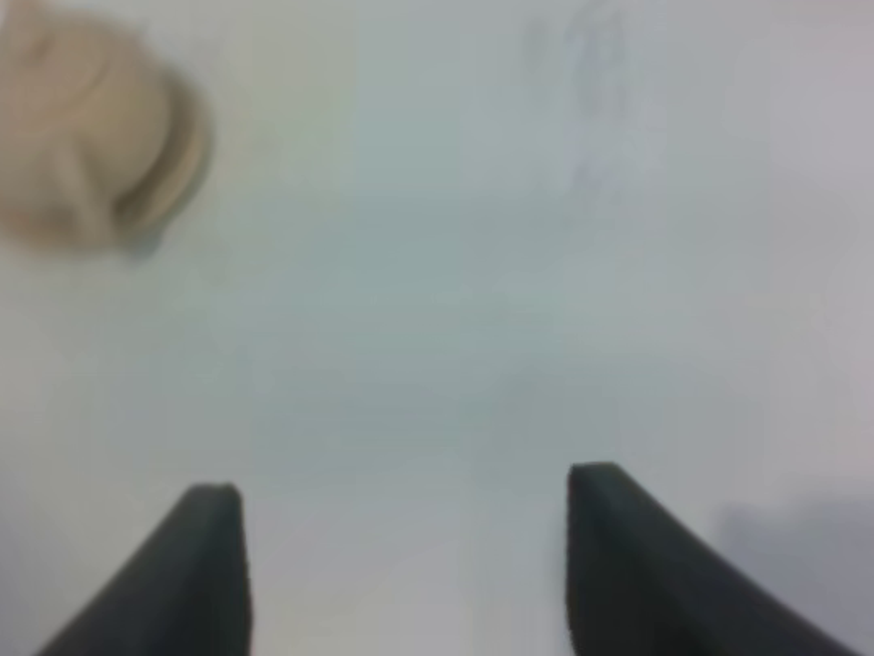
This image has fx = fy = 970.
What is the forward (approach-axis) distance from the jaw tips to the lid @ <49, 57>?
Still 30.2 cm.
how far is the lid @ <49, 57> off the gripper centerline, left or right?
Maybe 12.6 cm left.
